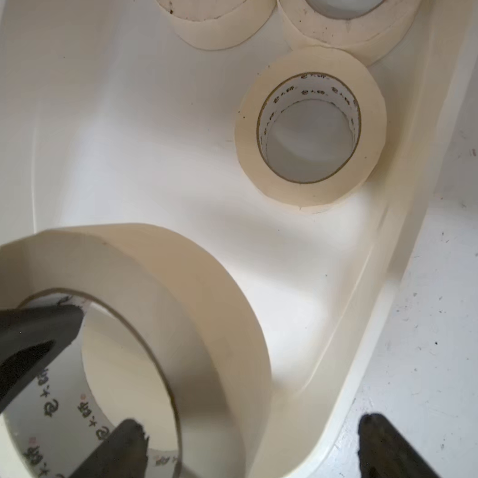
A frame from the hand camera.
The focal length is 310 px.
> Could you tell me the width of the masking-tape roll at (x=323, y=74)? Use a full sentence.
The estimated width of the masking-tape roll at (x=323, y=74) is 0.113 meters.
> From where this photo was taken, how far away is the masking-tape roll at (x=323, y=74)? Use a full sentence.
The depth of the masking-tape roll at (x=323, y=74) is 0.238 meters.
